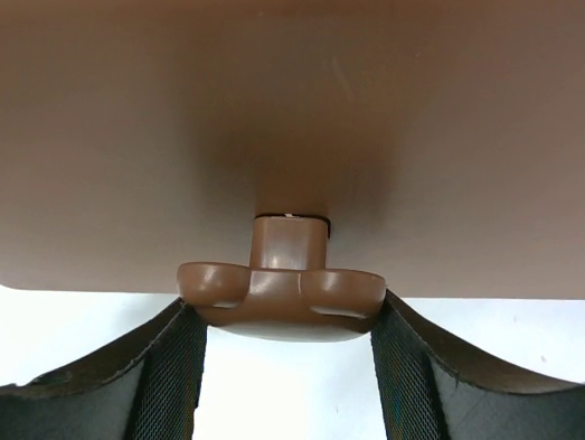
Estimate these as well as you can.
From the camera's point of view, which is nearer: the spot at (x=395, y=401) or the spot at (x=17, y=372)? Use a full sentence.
Weighing the spot at (x=395, y=401) against the spot at (x=17, y=372) for camera distance, the nearer is the spot at (x=395, y=401).
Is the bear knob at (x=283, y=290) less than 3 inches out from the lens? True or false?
False.
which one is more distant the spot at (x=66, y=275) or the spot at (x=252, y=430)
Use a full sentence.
Measured from the camera, the farther of the spot at (x=66, y=275) and the spot at (x=252, y=430) is the spot at (x=252, y=430).
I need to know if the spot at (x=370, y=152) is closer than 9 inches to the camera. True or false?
True.
